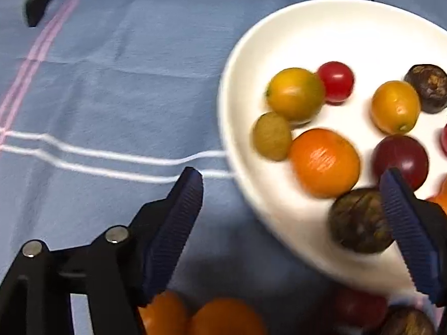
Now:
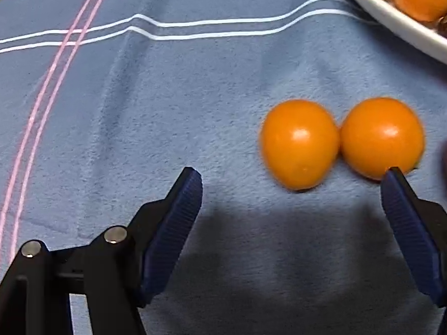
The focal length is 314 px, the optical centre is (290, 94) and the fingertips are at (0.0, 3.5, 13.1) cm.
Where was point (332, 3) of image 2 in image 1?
[223, 162]
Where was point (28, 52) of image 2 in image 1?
out of view
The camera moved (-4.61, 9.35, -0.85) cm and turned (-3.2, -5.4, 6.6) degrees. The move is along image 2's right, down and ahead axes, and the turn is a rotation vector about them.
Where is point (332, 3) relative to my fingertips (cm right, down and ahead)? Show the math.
Same point in image 1: (223, 162)
Lens distortion: small
With the camera's turn undone = (223, 162) rotated by (3.2, 5.4, -6.6) degrees = (261, 148)
Parallax in y = 148 − 3 = 145 px
Pixels from centre = 148 − 94 = 54 px
Depth = (focal length × move down − pixels from centre × move ahead) ÷ parallax = (314 × 9.35 − 54 × (-0.85)) ÷ 145 = (2935.9 − (-45.9)) ÷ 145 = 2981.8 ÷ 145 = 20.6 cm
Right of the camera = (x − centre x) × depth ÷ focal length = (332 − 290) × 20.6 ÷ 314 = 2.8 cm
Down from the camera = (y − centre y) × depth ÷ focal length = (3 − 94) × 20.6 ÷ 314 = -6.0 cm
Offset = (right, down, depth) − fingertips = (2.8, -6.0, 20.6) − (0.0, 3.5, 13.1) = (2.8, -9.5, 7.5) cm
Would the fingertips close on that exact spot? no
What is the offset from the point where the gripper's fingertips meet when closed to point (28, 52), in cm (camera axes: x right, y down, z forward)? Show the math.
Same point in image 1: out of view, so can't triangulate
Estimated depth ≈ 18.5 cm
Right of the camera ≈ -21.1 cm
Down from the camera ≈ -3.3 cm
Offset = (right, down, depth) − fingertips = (-21.1, -3.3, 18.5) − (0.0, 3.5, 13.1) = (-21.1, -6.8, 5.4) cm
Would the fingertips close on that exact spot? no
